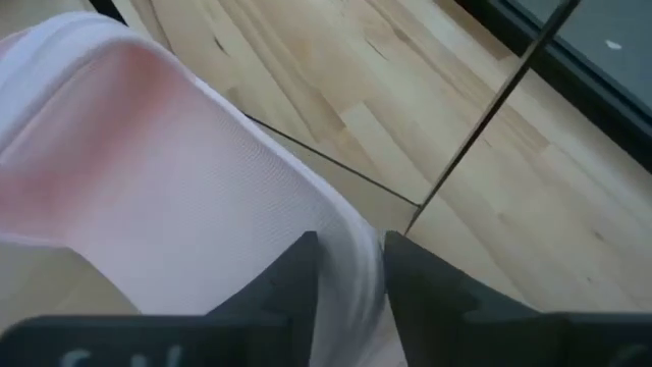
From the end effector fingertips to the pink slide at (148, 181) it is 8.8 centimeters.
